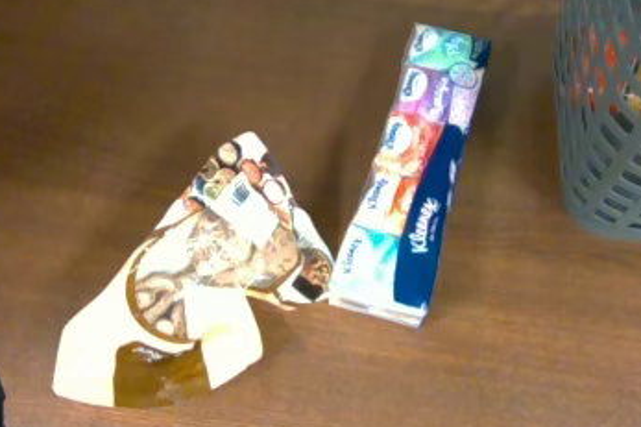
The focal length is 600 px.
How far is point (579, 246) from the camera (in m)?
0.506
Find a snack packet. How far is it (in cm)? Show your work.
Pixel: (388, 254)
Edges: (373, 162), (453, 184)
Size in the image = sqrt((453 - 373)**2 + (184 - 162)**2) = 83 px
True size ~ 6.6 cm
Depth = focal length * true size / size in the image = 600 * 6.6 / 83 = 47.7 cm
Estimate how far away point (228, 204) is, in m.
0.445
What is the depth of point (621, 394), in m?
0.449
